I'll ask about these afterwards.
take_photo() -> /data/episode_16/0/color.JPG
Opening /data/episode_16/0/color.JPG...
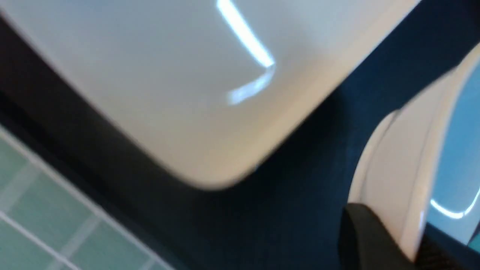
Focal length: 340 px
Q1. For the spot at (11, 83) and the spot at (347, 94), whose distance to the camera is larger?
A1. The spot at (347, 94).

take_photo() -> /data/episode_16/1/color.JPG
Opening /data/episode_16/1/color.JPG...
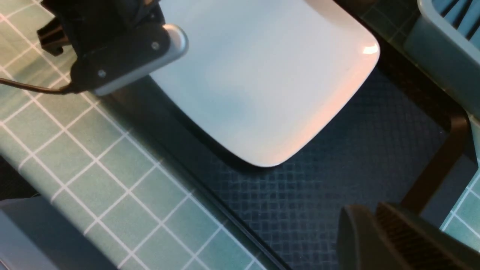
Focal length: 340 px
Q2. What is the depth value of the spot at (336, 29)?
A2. Roughly 43.2 centimetres.

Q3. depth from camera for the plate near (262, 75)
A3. Roughly 40.3 centimetres.

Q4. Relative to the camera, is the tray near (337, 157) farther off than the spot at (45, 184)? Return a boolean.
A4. True

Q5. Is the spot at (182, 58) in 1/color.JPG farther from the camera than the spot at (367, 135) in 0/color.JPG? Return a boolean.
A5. True

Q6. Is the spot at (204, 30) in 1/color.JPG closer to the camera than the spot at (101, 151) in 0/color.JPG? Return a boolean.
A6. False

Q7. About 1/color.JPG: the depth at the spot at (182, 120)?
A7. Roughly 38.0 centimetres.

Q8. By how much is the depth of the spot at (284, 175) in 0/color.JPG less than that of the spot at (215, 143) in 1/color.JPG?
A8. 13.2 centimetres.

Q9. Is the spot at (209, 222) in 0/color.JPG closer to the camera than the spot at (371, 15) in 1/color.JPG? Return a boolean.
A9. True

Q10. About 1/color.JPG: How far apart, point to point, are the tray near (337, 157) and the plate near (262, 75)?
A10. Roughly 13.1 centimetres.

